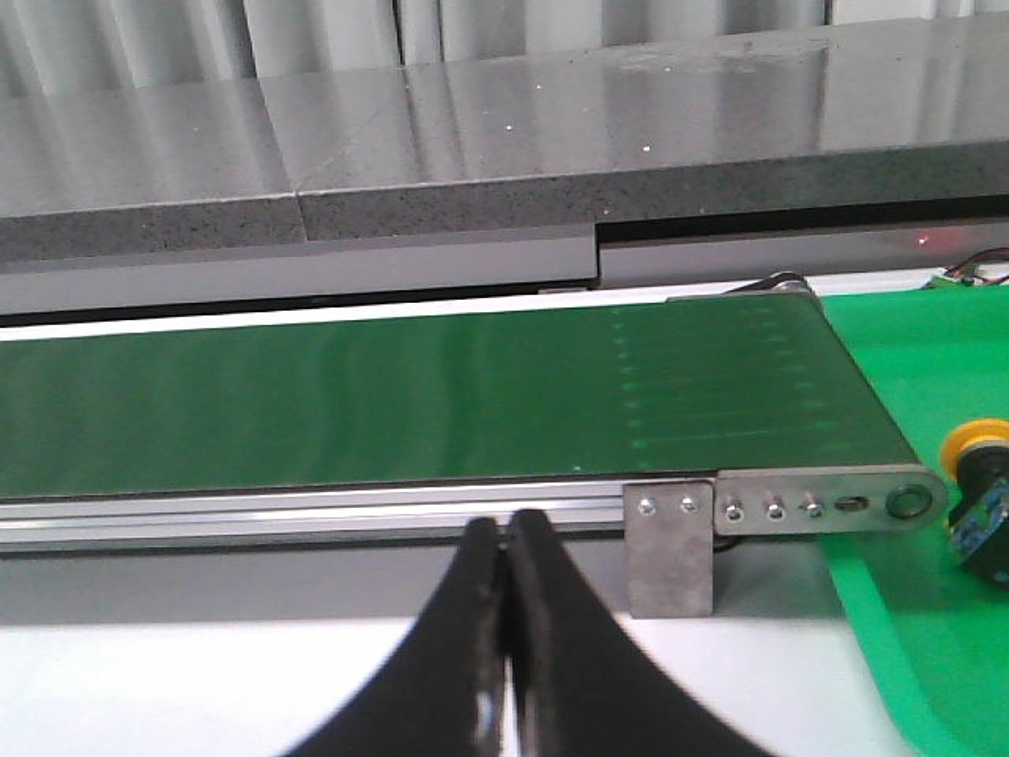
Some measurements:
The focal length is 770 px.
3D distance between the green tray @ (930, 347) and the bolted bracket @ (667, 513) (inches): 11
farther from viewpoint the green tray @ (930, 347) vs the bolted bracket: green tray
